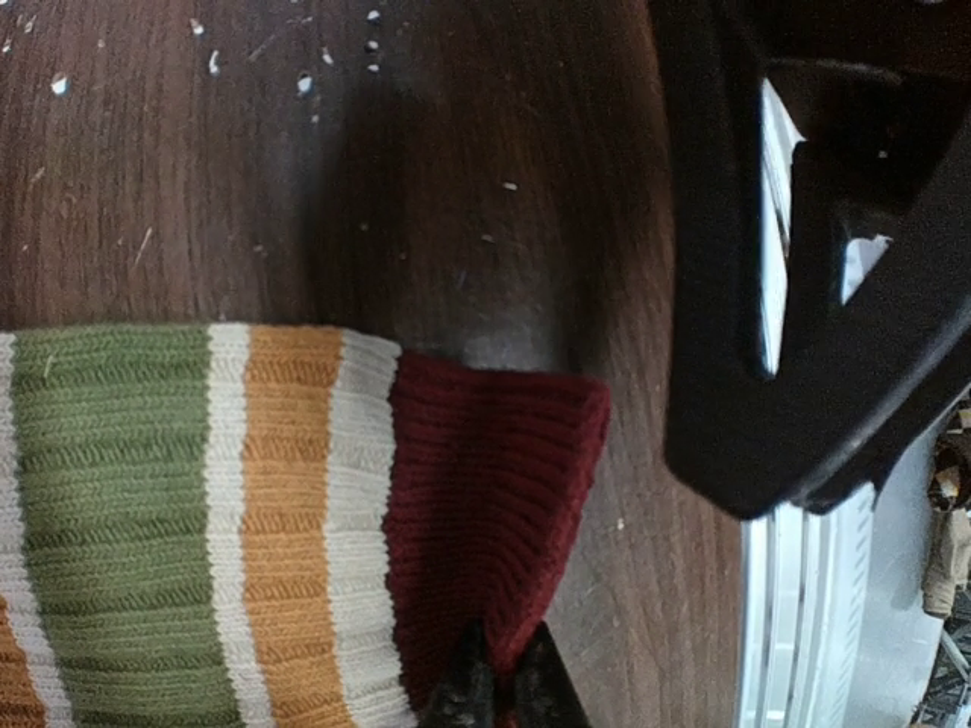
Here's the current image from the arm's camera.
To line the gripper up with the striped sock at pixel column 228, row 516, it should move 44 mm left and 37 mm up.
